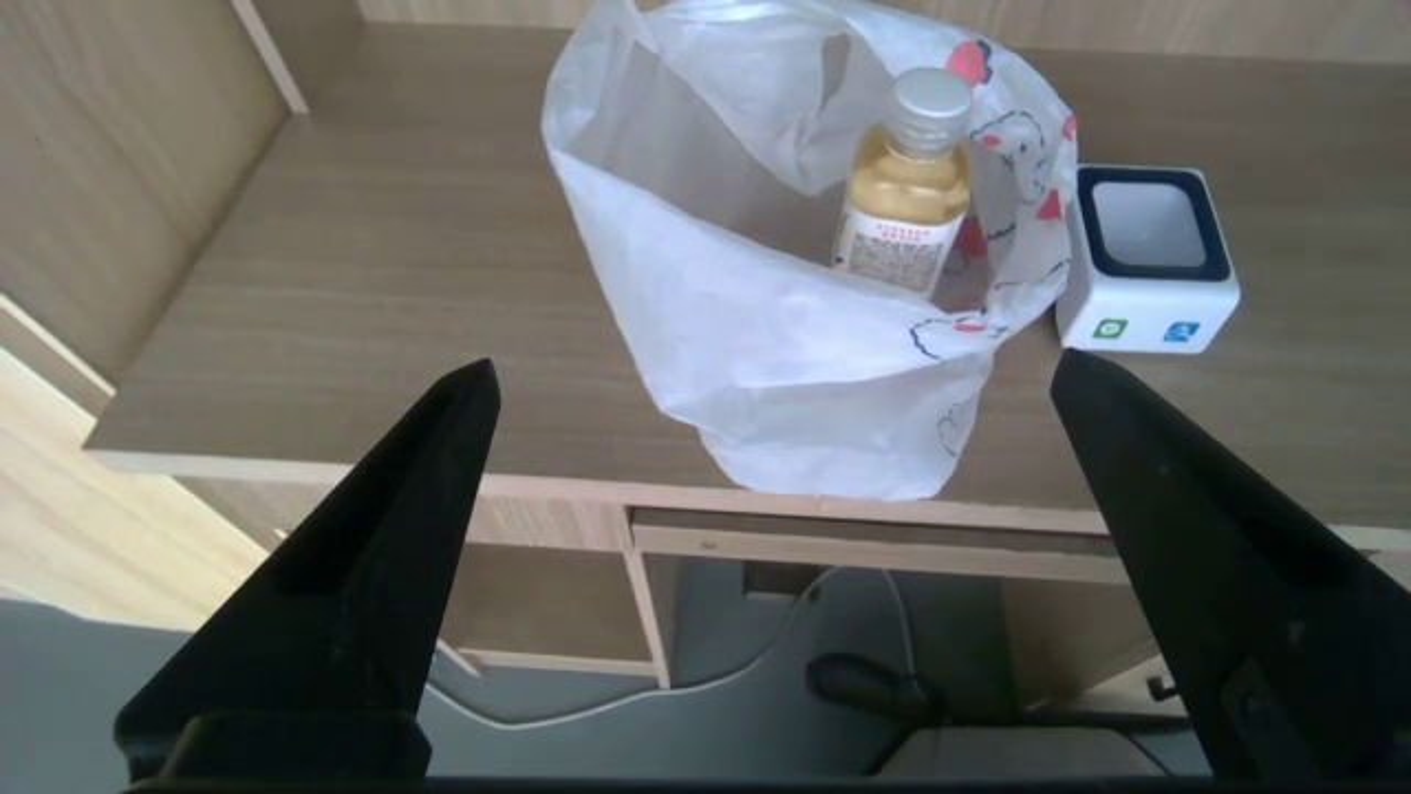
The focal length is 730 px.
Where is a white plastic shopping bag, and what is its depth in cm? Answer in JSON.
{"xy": [728, 287], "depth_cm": 31.1}
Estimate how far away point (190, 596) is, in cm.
84.3
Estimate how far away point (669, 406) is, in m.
0.352
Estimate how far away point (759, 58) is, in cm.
46.5
